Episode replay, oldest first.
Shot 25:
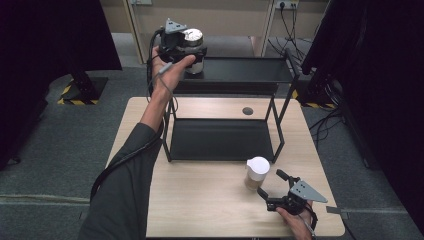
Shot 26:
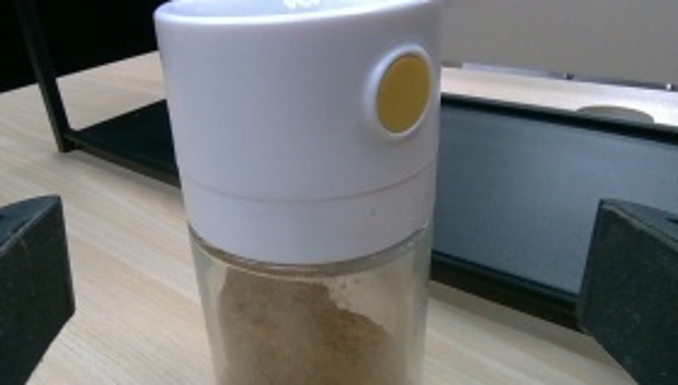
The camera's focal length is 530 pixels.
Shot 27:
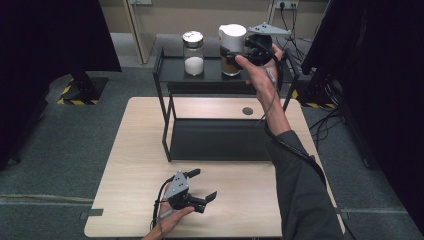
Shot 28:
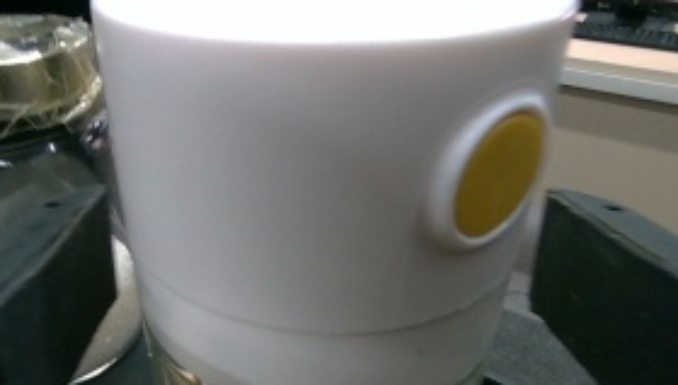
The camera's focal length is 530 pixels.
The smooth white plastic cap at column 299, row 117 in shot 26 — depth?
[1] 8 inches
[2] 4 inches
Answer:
2
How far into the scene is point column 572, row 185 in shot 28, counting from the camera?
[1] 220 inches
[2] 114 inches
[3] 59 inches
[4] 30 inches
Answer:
3
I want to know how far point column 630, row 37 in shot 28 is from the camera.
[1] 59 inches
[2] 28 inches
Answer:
1
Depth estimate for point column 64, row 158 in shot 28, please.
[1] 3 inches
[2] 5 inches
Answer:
2
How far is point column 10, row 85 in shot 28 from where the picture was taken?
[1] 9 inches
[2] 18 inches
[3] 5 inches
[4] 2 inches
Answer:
3
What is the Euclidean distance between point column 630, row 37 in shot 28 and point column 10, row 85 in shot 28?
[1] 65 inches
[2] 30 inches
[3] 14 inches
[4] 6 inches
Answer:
1
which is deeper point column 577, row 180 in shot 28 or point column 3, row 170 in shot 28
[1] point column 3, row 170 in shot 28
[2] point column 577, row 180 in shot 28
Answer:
2
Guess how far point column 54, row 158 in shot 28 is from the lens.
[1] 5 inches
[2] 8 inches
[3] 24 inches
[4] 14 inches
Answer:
1
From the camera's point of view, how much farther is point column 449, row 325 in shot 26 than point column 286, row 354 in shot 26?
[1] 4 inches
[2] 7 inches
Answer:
1
